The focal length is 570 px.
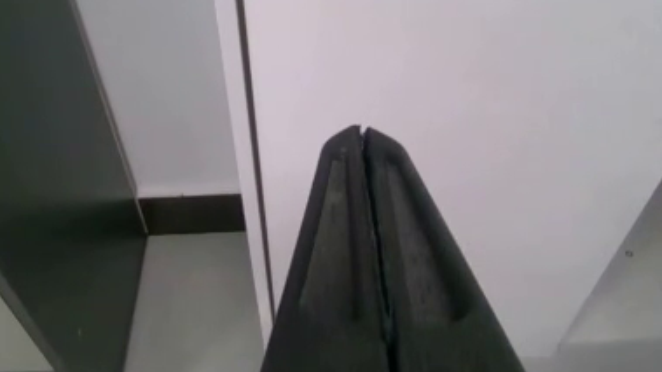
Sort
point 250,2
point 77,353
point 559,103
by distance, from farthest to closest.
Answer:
point 77,353
point 559,103
point 250,2

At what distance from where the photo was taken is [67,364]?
1.853ft

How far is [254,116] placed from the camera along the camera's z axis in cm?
34.2

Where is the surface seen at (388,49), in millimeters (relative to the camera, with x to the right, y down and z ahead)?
(31, -74, 312)

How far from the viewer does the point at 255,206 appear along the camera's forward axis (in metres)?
0.400

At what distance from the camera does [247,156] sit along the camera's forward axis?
36.3 cm

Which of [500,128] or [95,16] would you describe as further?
[95,16]

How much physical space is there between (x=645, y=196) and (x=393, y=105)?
0.208 m

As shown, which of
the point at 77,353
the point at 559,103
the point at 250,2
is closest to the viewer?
the point at 250,2

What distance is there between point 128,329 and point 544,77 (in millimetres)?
635

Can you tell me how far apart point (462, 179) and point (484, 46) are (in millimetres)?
106

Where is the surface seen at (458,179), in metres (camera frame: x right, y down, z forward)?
(0.086, -0.005, 0.391)

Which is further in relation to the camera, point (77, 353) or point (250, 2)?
point (77, 353)

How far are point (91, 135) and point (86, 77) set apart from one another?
6.6 centimetres

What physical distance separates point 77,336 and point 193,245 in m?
0.273

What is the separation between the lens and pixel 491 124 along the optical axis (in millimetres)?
356

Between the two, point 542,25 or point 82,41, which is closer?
point 542,25

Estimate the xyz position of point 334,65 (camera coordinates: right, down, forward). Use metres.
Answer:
(0.002, -0.067, 0.317)

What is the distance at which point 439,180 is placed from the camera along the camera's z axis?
392 millimetres

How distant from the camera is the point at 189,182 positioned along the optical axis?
0.814 meters

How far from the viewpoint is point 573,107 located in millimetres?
349

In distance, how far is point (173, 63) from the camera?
66.8cm

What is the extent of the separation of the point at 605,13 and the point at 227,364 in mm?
613
